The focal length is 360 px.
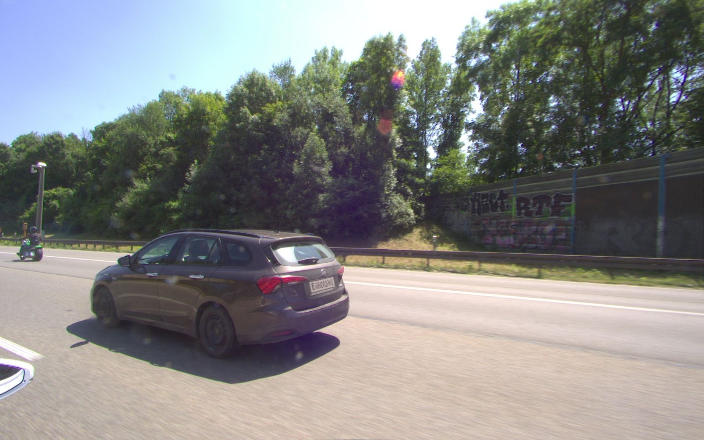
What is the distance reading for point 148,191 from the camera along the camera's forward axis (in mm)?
37106

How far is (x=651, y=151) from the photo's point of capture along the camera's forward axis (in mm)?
19307

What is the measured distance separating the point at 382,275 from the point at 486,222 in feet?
50.2

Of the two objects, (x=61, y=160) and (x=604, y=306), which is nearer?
(x=604, y=306)

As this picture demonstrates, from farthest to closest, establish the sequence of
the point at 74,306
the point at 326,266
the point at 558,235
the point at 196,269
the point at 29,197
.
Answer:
the point at 29,197 > the point at 558,235 > the point at 74,306 > the point at 196,269 > the point at 326,266

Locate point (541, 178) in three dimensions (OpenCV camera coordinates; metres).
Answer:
(10.98, -2.71, 20.95)

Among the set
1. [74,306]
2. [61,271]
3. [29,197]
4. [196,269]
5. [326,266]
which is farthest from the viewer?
[29,197]

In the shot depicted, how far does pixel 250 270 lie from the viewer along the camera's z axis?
4117mm

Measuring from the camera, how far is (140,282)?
5.00 meters

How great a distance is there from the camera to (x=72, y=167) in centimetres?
6306

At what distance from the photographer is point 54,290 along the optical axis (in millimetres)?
8879

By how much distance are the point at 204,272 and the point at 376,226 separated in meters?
21.7

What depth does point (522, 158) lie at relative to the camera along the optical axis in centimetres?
2273

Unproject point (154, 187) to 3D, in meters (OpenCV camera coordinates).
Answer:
(-20.42, -3.86, 37.11)

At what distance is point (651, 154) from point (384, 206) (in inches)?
606

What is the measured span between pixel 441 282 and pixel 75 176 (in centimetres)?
7556

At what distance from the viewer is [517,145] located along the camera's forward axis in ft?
87.3

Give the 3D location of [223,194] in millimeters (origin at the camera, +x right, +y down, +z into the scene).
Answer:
(-11229, -2684, 31321)

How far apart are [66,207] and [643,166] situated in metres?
62.8

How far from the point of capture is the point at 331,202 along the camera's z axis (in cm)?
2566

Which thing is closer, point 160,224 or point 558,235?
point 558,235

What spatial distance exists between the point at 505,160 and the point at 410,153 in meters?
16.1

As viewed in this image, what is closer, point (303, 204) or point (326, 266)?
point (326, 266)
